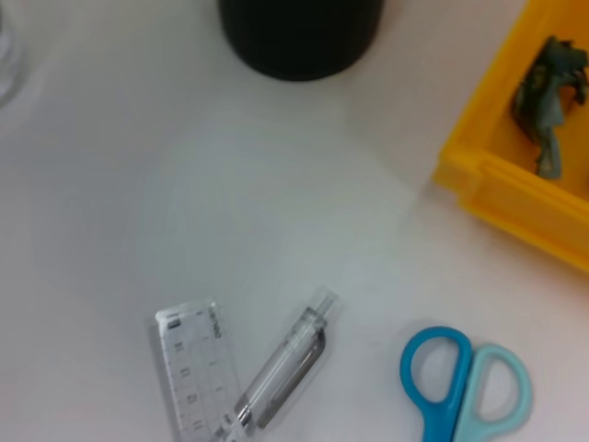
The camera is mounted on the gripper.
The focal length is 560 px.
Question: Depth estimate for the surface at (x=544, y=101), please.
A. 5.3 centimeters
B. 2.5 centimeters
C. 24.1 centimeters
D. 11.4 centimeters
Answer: C. 24.1 centimeters

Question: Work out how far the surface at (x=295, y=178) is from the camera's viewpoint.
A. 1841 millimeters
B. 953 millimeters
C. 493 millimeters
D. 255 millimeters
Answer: D. 255 millimeters

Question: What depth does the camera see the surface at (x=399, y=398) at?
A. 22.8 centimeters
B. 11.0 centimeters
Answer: A. 22.8 centimeters

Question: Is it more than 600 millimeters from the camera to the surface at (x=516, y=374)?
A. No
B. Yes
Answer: A. No

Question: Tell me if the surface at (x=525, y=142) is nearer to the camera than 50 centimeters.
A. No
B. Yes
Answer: B. Yes

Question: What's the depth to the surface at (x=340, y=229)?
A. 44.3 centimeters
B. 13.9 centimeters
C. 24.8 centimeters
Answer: C. 24.8 centimeters

